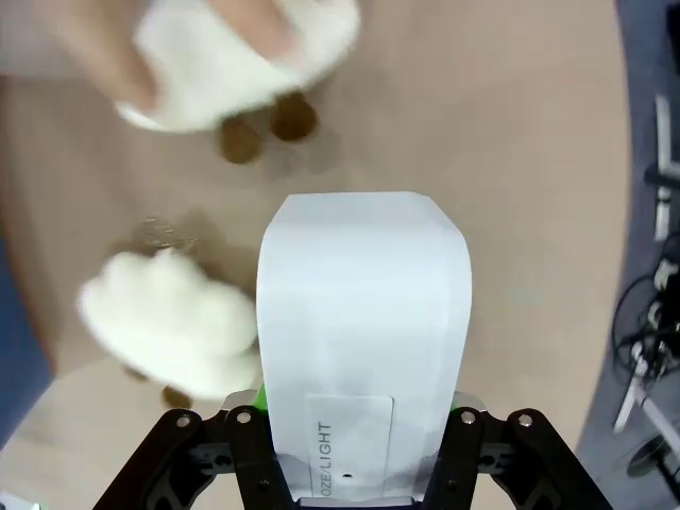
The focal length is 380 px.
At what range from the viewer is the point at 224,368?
0.187m

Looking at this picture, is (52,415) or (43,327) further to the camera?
(52,415)

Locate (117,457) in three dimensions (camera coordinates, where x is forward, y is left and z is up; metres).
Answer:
(0.271, 0.199, -0.174)

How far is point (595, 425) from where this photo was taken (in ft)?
4.241

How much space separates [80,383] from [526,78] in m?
0.359

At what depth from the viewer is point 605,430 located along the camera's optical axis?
4.272ft

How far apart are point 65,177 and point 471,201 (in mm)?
233

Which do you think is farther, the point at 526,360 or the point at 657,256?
the point at 657,256

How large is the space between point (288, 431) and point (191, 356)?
114 millimetres

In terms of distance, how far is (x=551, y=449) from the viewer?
0.266 ft

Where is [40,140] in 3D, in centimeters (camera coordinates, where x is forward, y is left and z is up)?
(17.9, 18.6, 7.5)

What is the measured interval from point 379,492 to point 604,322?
0.194 m

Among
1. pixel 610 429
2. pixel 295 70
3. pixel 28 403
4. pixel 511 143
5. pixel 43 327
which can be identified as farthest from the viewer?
pixel 610 429

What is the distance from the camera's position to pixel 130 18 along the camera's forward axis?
152 millimetres

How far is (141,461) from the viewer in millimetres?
77

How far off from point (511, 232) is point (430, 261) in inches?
5.35

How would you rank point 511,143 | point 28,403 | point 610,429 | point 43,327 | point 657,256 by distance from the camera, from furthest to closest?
1. point 610,429
2. point 657,256
3. point 43,327
4. point 28,403
5. point 511,143

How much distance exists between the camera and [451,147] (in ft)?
0.577

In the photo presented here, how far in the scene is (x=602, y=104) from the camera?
0.531ft

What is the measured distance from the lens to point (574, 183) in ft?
0.584

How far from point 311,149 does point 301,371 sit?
0.125 meters

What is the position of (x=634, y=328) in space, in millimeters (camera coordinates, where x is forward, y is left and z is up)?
(1142, -1109, -252)

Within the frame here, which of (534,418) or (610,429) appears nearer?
(534,418)
